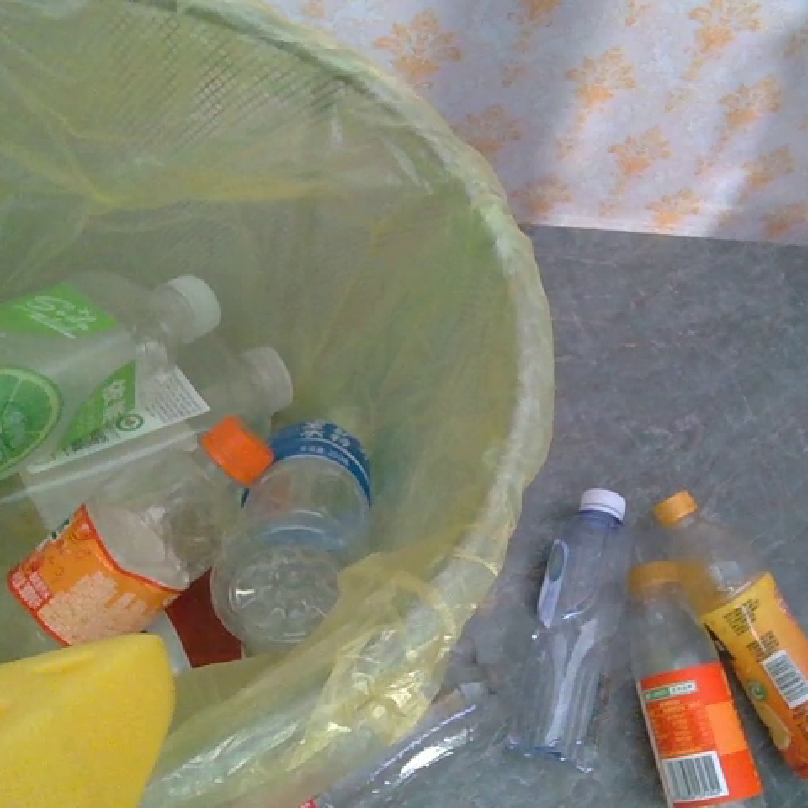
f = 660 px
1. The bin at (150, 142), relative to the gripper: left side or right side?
left
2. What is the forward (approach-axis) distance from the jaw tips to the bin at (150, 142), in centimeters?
22.4 cm
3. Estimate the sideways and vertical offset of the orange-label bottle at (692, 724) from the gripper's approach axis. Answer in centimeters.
right by 12.3 cm and down by 28.0 cm
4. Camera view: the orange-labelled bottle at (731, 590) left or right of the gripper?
right
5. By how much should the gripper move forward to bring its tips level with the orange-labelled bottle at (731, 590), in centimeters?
28.8 cm
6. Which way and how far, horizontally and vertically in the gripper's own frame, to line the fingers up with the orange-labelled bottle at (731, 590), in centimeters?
right by 16.4 cm and down by 24.1 cm
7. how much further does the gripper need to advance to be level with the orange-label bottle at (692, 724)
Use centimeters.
21.0 cm
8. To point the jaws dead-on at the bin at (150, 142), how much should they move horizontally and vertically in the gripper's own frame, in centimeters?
left by 14.5 cm and up by 5.2 cm
